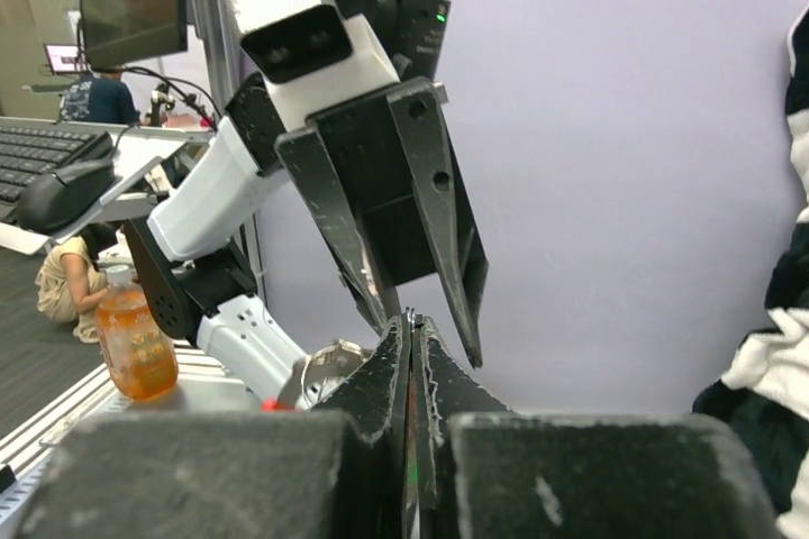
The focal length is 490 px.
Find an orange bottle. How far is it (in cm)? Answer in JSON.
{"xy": [137, 345], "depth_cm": 69.5}
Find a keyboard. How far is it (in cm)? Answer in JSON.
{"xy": [1, 152], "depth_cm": 56.3}
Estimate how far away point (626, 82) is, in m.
0.588
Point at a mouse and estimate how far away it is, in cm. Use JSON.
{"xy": [64, 191], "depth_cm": 45.5}
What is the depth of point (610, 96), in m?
0.596
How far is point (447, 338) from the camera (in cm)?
75.9
